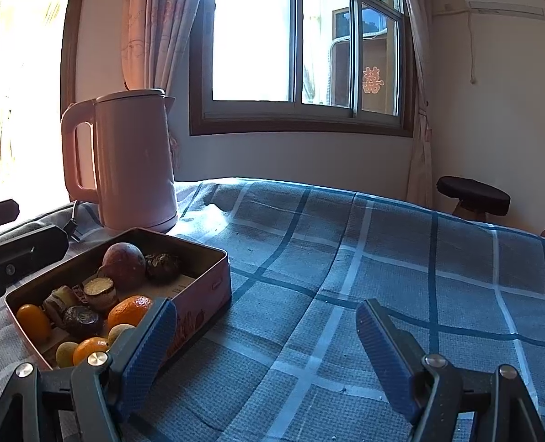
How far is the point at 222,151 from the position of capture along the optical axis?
1232 mm

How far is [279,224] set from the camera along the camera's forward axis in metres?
0.42

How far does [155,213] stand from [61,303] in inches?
9.16

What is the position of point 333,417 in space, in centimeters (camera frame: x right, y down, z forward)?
(4.2, 13.3, 15.3)

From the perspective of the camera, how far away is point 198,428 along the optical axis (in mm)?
141

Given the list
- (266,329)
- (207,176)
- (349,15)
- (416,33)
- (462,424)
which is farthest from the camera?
(416,33)

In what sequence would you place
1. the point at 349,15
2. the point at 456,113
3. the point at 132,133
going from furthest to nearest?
the point at 456,113 > the point at 349,15 > the point at 132,133

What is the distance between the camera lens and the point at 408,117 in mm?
2003

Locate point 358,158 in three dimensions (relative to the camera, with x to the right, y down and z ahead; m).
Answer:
(0.572, -0.419, 1.782)

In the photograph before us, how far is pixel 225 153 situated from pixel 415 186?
168.6cm

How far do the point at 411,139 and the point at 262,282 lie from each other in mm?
2279

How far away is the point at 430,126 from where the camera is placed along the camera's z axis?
2014 mm

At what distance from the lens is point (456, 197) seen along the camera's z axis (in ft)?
5.37

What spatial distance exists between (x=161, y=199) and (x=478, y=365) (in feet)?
1.52

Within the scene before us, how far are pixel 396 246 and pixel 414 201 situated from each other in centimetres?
211.4

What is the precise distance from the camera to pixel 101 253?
0.911 ft

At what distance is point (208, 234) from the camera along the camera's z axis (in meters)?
0.40

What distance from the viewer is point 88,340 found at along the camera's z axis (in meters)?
0.16

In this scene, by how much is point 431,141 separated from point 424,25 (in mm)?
1037

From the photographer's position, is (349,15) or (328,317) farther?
(349,15)

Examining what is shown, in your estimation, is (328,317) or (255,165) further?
(255,165)

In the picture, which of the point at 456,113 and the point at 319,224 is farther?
the point at 456,113

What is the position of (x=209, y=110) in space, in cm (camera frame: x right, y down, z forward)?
(-28.0, -49.9, 117.5)
